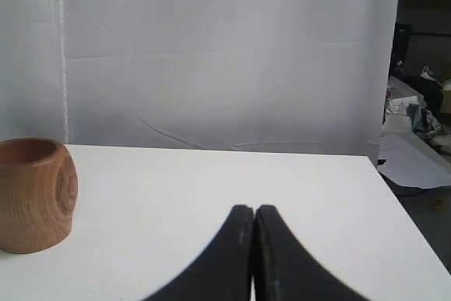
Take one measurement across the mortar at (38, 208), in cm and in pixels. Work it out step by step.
Real span ≈ 13.0 cm
Endpoints: (38, 139), (38, 251)
Apparent span = 251 − 139 = 112 px
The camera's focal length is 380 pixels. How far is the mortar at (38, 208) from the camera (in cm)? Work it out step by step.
Distance = focal length × real span / apparent span = 380 × 13.0 / 112 = 44.1 cm
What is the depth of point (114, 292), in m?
0.391
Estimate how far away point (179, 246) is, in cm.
46.3
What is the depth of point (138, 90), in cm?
79.6
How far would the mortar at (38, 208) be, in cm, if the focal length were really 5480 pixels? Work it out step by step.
Distance = focal length × real span / apparent span = 5480 × 13.0 / 112 = 636.1 cm
